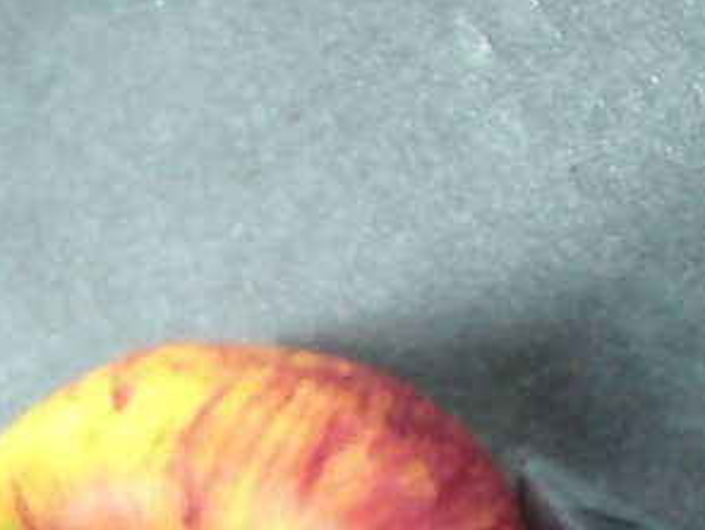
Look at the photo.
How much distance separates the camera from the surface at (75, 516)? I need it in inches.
3.7 in
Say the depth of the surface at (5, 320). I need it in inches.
6.4 in
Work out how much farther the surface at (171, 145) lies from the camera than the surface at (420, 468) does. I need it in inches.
2.7 in
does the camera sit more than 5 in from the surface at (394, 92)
yes
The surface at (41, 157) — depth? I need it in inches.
6.6 in
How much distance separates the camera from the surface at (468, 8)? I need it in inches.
6.9 in
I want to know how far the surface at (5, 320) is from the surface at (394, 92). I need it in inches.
2.8 in
